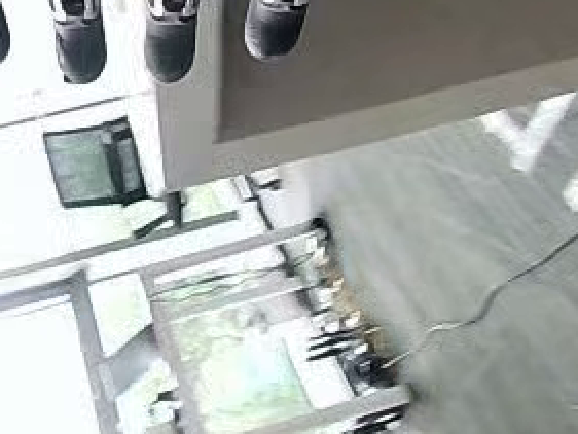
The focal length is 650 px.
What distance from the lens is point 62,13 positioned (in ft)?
0.524

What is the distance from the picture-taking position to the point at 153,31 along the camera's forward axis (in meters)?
0.148

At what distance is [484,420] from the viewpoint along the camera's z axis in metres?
1.792

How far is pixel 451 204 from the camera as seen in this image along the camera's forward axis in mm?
1642

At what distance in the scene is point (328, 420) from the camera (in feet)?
6.623

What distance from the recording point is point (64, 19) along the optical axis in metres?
0.165

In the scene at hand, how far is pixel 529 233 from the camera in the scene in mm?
1410

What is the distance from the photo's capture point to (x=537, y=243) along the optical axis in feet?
4.598

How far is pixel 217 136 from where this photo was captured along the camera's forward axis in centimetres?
57.2
